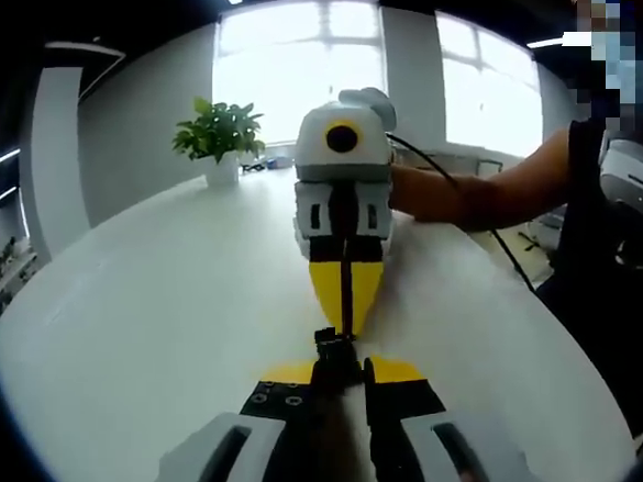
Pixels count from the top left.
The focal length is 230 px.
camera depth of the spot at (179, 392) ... 104mm
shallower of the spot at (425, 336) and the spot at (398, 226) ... The spot at (425, 336)
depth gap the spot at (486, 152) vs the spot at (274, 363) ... 1854mm
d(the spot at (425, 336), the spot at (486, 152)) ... 2764mm
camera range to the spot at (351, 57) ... 1776mm
